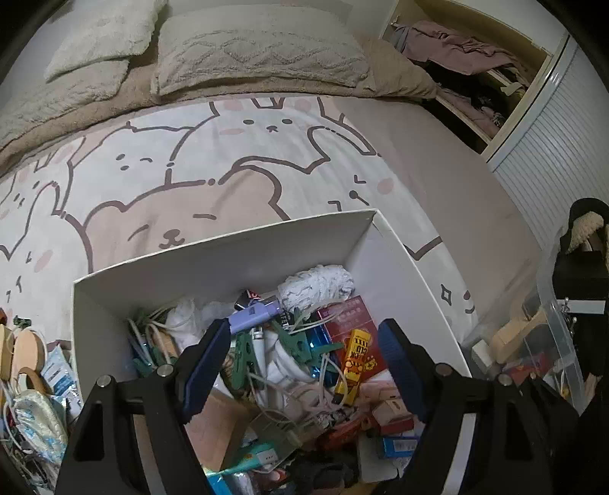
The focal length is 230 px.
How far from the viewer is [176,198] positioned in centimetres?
29.6

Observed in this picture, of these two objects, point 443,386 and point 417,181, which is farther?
point 417,181

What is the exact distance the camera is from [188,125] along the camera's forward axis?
0.384m

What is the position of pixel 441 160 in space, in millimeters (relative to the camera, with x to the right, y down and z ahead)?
(389, -281, 528)

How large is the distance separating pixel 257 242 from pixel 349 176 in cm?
28.6

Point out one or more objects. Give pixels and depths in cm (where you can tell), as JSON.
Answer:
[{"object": "clear plastic bin", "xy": [540, 342]}, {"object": "wardrobe", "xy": [475, 84]}, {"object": "green clothes peg", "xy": [241, 356], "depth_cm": 18.2}, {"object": "white box", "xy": [212, 262], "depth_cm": 17.1}]

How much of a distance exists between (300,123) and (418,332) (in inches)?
18.62

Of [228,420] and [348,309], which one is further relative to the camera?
[348,309]

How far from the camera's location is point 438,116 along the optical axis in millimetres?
750

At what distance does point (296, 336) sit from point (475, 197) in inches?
23.45

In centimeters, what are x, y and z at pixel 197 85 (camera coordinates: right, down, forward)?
(-27.7, -46.4, 44.3)

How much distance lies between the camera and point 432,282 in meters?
0.325

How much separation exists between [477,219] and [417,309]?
1.429 ft

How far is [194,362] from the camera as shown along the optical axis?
3.03 inches

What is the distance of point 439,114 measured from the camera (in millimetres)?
739

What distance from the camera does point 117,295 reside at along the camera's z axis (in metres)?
0.144

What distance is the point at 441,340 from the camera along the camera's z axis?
0.160m

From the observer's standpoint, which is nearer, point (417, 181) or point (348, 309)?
point (348, 309)
